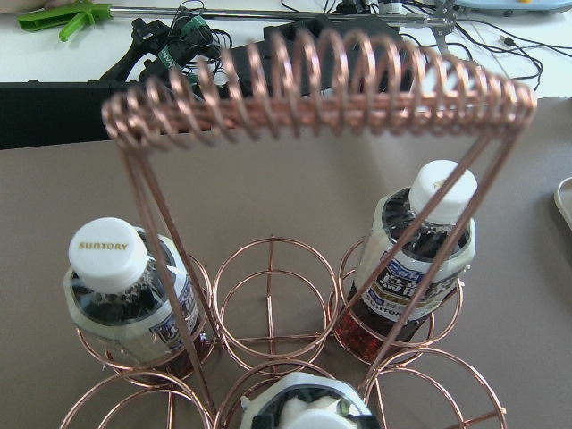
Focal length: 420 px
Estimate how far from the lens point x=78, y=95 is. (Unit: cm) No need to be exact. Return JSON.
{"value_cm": 48}
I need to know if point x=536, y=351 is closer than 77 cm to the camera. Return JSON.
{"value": true}
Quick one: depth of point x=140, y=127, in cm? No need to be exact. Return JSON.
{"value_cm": 9}
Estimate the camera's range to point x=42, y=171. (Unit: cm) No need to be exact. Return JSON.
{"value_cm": 46}
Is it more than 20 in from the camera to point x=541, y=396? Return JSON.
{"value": false}
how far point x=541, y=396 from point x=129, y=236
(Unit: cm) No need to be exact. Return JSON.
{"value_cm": 37}
